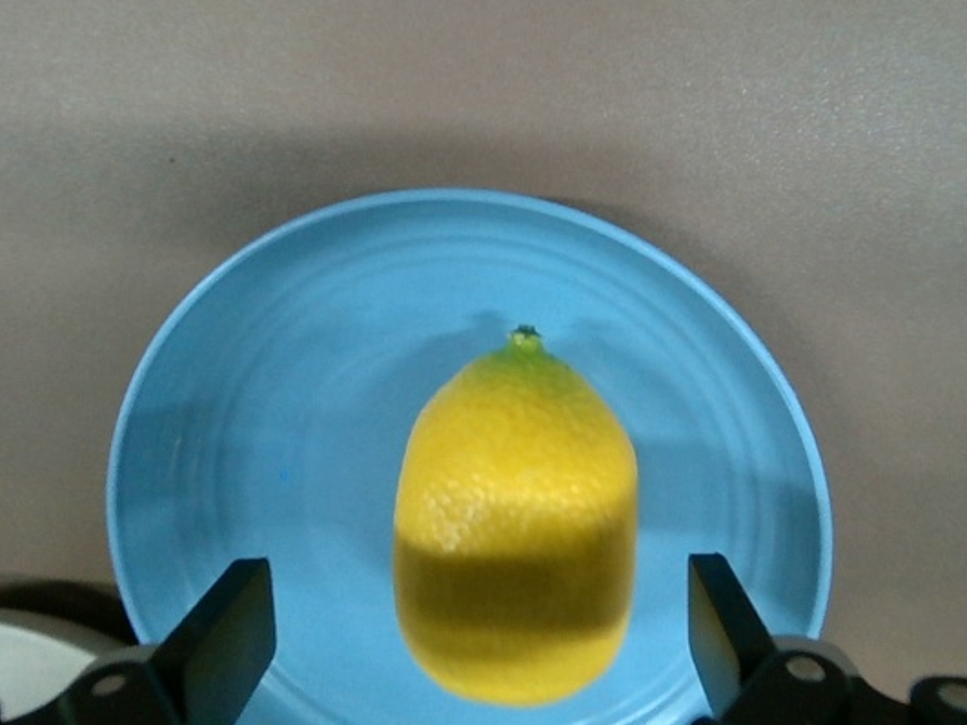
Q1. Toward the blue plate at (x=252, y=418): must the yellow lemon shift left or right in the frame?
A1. Left

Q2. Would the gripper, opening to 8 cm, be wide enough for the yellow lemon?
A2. Yes

